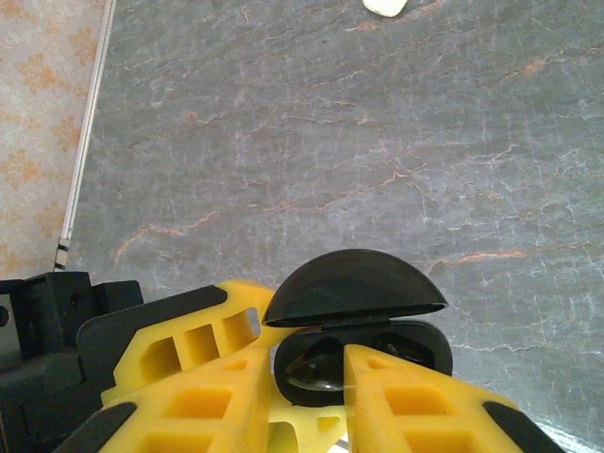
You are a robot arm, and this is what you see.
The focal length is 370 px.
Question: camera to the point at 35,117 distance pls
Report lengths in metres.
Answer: 0.544

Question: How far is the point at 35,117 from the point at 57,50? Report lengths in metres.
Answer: 0.107

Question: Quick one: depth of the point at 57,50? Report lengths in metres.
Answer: 0.551

